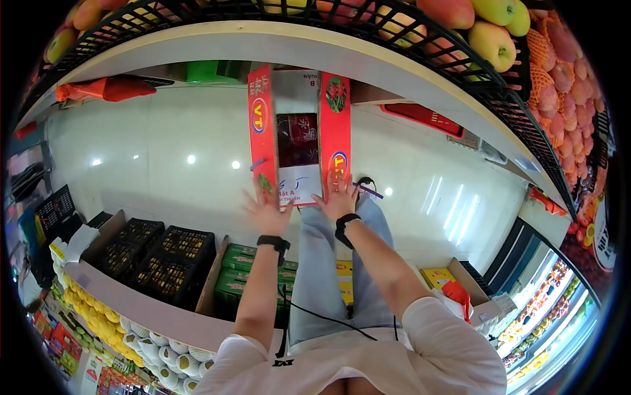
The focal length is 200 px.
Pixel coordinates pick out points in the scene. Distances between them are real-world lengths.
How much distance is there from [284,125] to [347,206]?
1.174 feet

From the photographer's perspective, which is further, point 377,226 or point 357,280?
point 377,226

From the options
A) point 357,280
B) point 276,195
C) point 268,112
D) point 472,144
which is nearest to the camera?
point 268,112

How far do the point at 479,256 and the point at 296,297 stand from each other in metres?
1.994

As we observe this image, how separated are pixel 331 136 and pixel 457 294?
115.2 cm

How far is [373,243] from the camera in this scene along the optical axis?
39.4 centimetres

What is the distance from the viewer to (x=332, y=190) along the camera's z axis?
54.9 centimetres

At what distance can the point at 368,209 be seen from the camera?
970mm

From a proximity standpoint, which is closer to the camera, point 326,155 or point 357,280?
point 326,155

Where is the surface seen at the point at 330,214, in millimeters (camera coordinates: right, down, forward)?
(45, 30, 533)

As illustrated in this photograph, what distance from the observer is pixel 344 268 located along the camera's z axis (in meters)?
1.217

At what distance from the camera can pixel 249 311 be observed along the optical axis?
13.33 inches

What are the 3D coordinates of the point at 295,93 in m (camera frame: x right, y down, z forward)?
(-0.055, -0.333, 0.548)

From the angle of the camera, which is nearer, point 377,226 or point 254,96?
point 254,96

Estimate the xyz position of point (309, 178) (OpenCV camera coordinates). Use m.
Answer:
(-0.015, -0.081, 0.658)

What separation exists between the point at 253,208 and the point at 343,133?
35.4 centimetres

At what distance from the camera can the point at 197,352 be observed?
469 millimetres

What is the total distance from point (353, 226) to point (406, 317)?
0.797 feet

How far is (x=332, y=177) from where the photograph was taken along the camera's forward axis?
59.5 cm

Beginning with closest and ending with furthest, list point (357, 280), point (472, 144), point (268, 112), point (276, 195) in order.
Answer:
point (268, 112) < point (276, 195) < point (357, 280) < point (472, 144)

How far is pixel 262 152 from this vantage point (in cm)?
55.0

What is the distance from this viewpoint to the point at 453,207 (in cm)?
262.2

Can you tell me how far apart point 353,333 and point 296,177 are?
1.637ft
